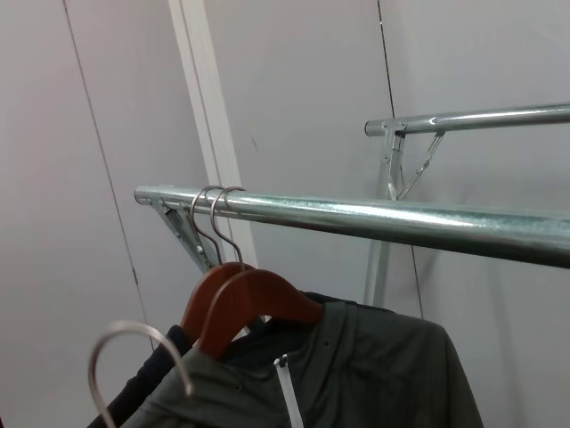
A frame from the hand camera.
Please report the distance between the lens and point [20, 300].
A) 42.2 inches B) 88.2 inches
A
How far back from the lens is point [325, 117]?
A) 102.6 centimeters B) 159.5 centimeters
A
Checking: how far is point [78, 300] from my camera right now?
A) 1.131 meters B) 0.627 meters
A
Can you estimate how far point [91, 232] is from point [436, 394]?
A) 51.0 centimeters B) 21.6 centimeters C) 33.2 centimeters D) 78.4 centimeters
D
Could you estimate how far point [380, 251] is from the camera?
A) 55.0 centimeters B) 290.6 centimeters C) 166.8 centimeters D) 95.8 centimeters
D
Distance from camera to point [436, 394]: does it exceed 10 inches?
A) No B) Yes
B
